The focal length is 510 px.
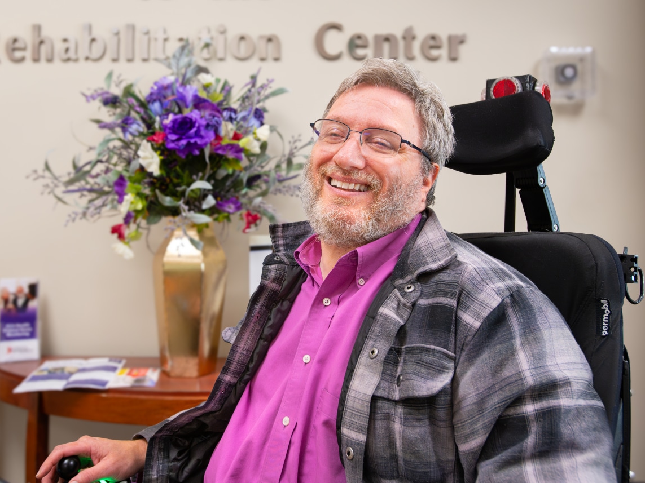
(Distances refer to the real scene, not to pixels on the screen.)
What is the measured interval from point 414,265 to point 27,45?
1.84m

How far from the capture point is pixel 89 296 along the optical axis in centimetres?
200

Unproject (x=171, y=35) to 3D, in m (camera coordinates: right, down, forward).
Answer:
(-0.58, -0.79, 1.94)

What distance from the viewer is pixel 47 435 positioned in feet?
5.67

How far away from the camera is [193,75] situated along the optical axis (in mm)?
1680

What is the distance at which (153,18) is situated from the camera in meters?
1.94

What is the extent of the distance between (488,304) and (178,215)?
1.13m

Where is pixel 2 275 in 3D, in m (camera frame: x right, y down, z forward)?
(-1.28, 0.14, 2.01)

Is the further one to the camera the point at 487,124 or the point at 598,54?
the point at 598,54

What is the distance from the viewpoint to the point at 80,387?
1.58 meters

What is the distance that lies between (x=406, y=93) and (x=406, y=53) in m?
0.88

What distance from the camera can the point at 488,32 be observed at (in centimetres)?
190

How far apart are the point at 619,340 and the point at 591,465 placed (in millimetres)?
276

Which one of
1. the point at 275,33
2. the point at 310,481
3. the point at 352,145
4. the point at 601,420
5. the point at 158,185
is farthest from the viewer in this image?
the point at 275,33

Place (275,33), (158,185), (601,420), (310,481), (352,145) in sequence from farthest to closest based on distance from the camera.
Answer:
(275,33), (158,185), (352,145), (310,481), (601,420)

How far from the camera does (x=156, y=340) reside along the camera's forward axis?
2.01 m

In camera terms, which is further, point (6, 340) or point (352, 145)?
point (6, 340)

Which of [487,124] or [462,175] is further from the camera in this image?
[462,175]

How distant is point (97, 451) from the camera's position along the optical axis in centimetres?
103

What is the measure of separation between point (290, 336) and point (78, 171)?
107 centimetres

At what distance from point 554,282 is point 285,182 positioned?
3.85 feet

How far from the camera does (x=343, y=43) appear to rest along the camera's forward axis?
1.93 m

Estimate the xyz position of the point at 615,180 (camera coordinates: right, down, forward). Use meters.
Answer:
(1.09, -0.23, 1.88)
